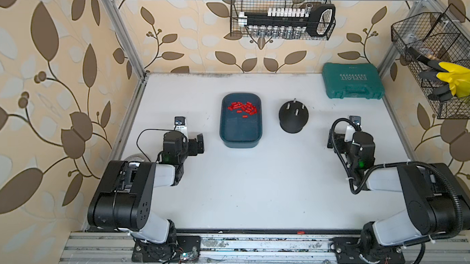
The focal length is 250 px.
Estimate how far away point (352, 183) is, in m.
0.720
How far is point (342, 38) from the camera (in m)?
1.105
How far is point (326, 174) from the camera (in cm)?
90.6
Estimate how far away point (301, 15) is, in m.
0.839
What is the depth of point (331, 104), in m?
1.115
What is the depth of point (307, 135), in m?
1.004
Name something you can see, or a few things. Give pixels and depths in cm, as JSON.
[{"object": "green plastic tool case", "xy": [360, 80], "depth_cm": 113.7}, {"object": "black socket set holder", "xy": [290, 22], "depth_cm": 86.0}, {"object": "dark teal plastic tray", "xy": [233, 131], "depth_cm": 113.7}]
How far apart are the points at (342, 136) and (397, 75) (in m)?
0.532
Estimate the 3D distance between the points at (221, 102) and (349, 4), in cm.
64.8
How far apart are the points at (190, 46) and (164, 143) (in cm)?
55.6
